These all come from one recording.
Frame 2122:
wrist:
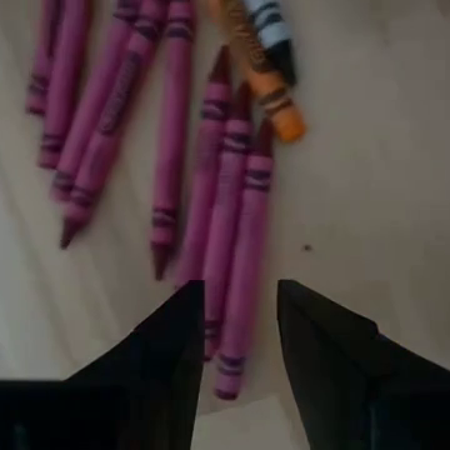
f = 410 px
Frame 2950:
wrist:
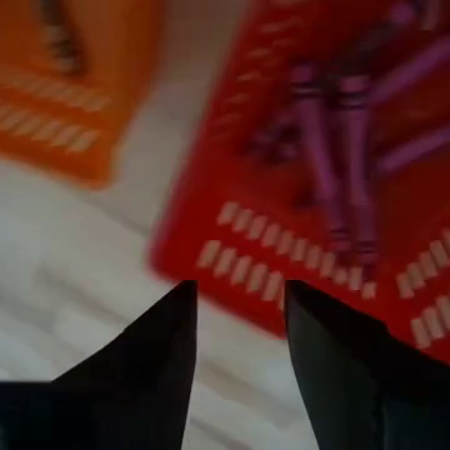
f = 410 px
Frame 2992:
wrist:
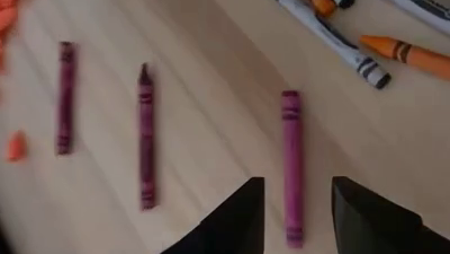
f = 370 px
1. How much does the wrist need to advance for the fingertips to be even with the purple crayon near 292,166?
7.2 cm
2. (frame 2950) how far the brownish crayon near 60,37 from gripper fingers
13.3 cm
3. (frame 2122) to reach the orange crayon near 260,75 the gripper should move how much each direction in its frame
0.4 cm right, 5.7 cm up and 3.4 cm forward
